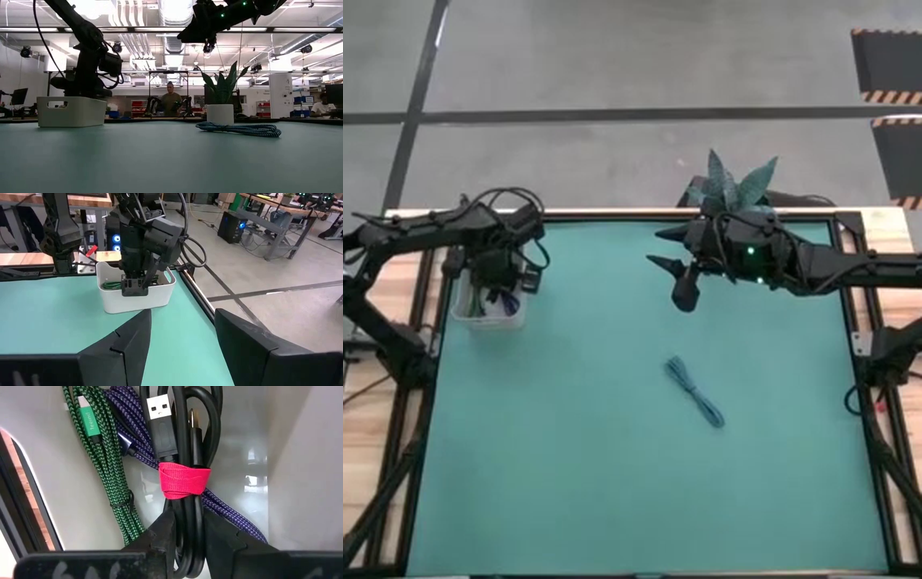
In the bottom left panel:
To grasp the red strap at pixel (183, 468), what opening width is needed? I need it in inches.
A grasp on the red strap at pixel (183, 468) requires a jaw opening of about 0.6 in.

What's the depth to the red strap at pixel (183, 468)? I need it in inches.
From where the picture was taken, the red strap at pixel (183, 468) is about 3.4 in away.

What would a ruler say the red strap at pixel (183, 468) is, lengthwise? I need it in inches.
At its longest, the red strap at pixel (183, 468) measures roughly 1.0 in.

